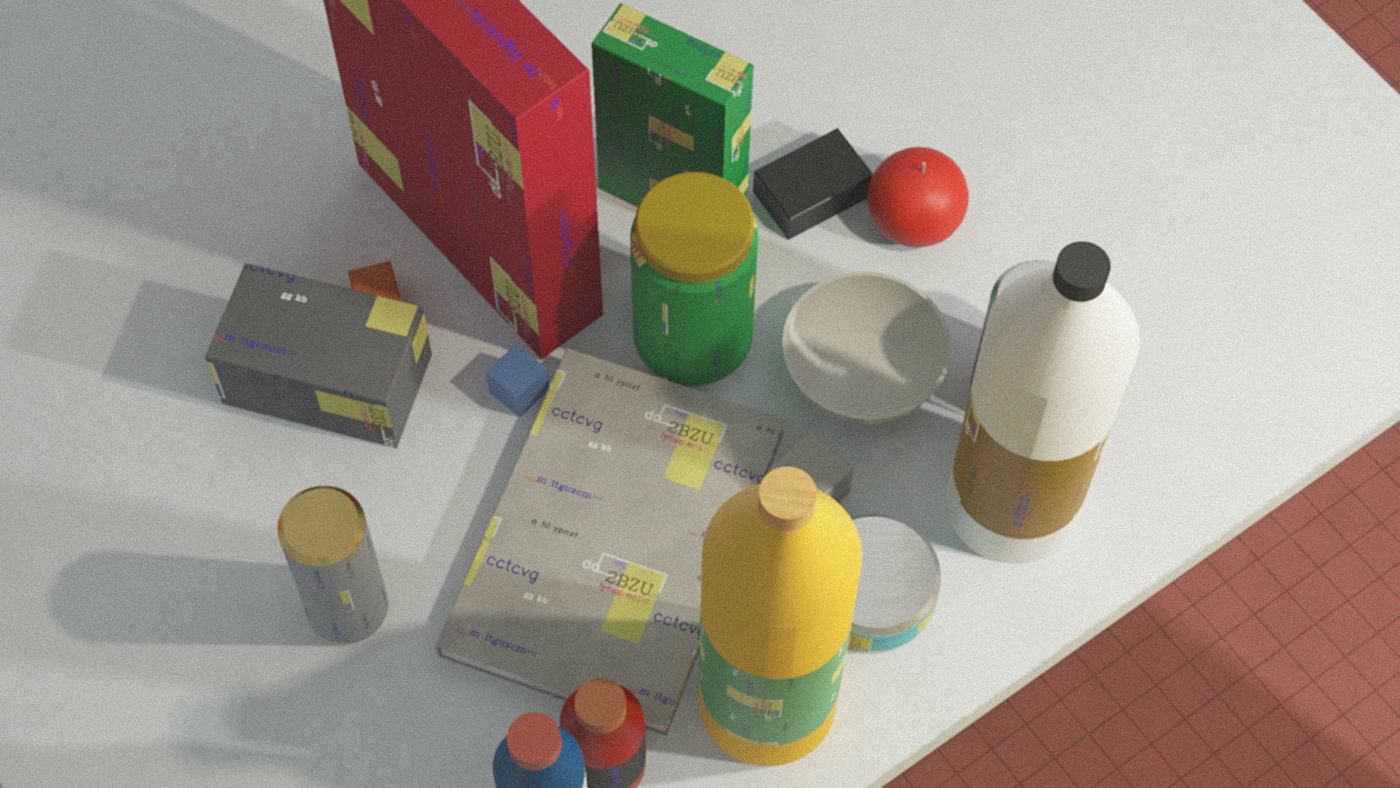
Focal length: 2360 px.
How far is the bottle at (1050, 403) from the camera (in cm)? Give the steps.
Real size ≈ 8.5 cm
Edges: (973, 378), (1111, 424)
Size in pixels = √((1111 − 973)² + (424 − 378)²) = 145 px
Depth = focal length × real size / size in pixels = 2360 × 8.5 / 145 = 138.3 cm
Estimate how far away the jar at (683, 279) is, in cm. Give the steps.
Real size ≈ 7.9 cm
Edges: (631, 279), (755, 279)
Size in pixels = 755 − 631 = 124 px
Depth = focal length × real size / size in pixels = 2360 × 7.9 / 124 = 150.4 cm
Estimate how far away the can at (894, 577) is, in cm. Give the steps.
Real size ≈ 8.4 cm
Edges: (893, 648), (896, 518)
Size in pixels = √((896 − 893)² + (648 − 518)²) = 130 px
Depth = focal length × real size / size in pixels = 2360 × 8.4 / 130 = 152.5 cm
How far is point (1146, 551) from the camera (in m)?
1.556
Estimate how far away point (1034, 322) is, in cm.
132.8
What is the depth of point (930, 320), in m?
1.597
